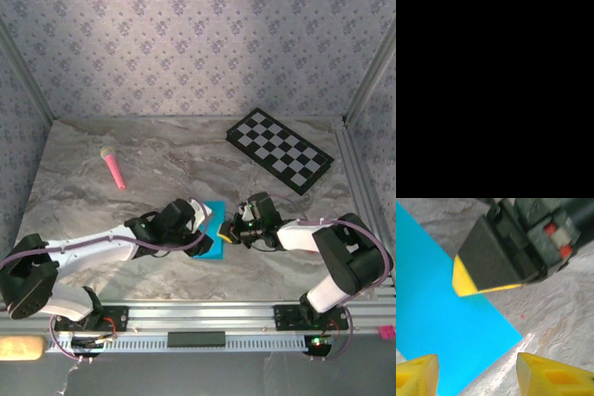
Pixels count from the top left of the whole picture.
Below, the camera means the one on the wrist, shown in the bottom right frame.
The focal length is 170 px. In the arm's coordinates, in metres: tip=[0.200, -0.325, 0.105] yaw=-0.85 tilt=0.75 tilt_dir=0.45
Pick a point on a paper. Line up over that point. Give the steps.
Paper: pixel (420, 299)
Where the gripper would land: (457, 355)
Offset right in the picture: about -0.039 m
Offset up in the picture: about 0.056 m
Picture right, in the arm's axes = (cos(yaw), sin(yaw)) = (cos(-0.85), sin(-0.85)) = (0.660, -0.751)
Picture up, in the arm's axes = (-sin(yaw), cos(yaw)) = (0.751, 0.660)
Move = offset right * picture right + offset up * picture up = -0.039 * (0.660, -0.751) + 0.056 * (0.751, 0.660) = (0.016, 0.066) m
New position = tip + move = (0.200, -0.325) + (0.016, 0.066) = (0.216, -0.259) m
Length of the move = sqrt(0.016^2 + 0.066^2) = 0.068 m
Already lined up (within 0.02 m)? 0.068 >= 0.02, so no
